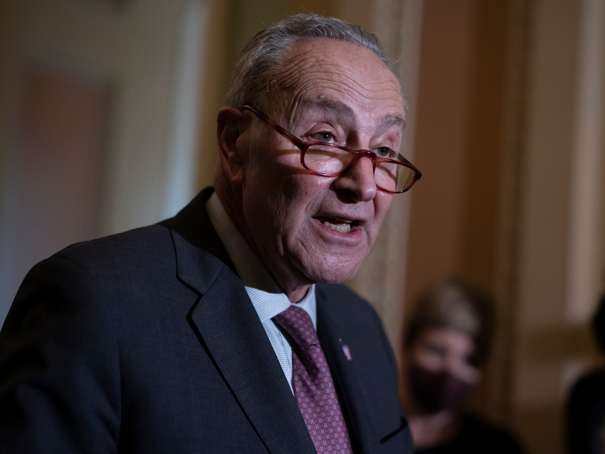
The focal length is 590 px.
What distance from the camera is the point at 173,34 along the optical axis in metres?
3.50

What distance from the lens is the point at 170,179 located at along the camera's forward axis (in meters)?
3.52

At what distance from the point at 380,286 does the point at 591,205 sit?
58.2 inches

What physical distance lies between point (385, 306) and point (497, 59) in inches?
69.2

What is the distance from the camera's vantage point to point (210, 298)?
1074 mm

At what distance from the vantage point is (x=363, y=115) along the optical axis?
1.10 metres

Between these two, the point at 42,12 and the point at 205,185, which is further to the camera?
the point at 42,12

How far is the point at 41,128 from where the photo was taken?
3.15 m

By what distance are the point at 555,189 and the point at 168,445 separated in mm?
2887

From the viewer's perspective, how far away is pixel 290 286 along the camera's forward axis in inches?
47.2

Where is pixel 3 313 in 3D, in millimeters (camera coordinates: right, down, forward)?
(-1551, 452, 3142)

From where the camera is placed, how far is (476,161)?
136 inches

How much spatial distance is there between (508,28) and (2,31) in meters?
2.75

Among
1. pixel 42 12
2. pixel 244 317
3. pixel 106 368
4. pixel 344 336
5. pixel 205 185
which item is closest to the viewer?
pixel 106 368

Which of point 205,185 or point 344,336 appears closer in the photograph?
point 344,336

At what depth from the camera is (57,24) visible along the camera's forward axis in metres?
3.12

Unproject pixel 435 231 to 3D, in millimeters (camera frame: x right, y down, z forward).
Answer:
(780, 27, 3392)

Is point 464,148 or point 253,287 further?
point 464,148

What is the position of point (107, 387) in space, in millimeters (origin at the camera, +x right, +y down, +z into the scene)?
(-295, 243, 905)

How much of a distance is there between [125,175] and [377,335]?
2301 mm

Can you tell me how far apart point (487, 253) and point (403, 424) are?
225cm

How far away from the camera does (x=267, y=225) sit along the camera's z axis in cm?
111

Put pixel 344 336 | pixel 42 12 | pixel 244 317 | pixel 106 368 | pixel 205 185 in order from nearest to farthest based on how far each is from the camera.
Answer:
1. pixel 106 368
2. pixel 244 317
3. pixel 344 336
4. pixel 205 185
5. pixel 42 12
